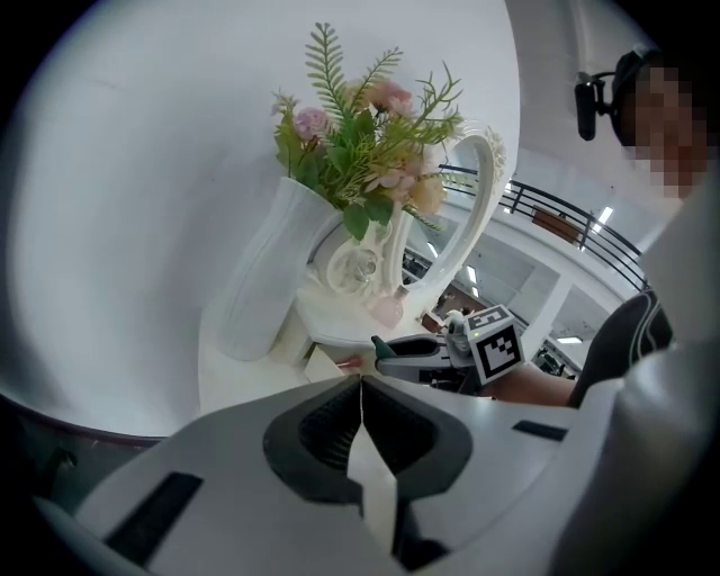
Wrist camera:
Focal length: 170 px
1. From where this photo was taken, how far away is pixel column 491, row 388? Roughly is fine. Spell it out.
one hundred seventy-four millimetres
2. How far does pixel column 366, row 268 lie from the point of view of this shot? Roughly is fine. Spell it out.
three hundred forty-seven millimetres
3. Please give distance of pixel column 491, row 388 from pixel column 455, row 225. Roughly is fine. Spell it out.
three thousand three hundred twenty-four millimetres
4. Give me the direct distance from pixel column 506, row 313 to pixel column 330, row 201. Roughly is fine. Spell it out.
two hundred fifty millimetres
